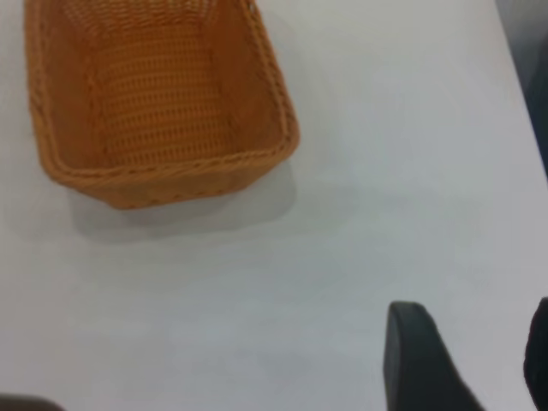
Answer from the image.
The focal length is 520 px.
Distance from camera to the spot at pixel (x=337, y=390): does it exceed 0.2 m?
Yes.
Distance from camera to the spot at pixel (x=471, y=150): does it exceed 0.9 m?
No.
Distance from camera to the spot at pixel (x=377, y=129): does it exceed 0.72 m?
No.
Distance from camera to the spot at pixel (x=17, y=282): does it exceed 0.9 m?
No.
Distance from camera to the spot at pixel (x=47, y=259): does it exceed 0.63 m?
No.
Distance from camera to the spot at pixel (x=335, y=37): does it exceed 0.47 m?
Yes.
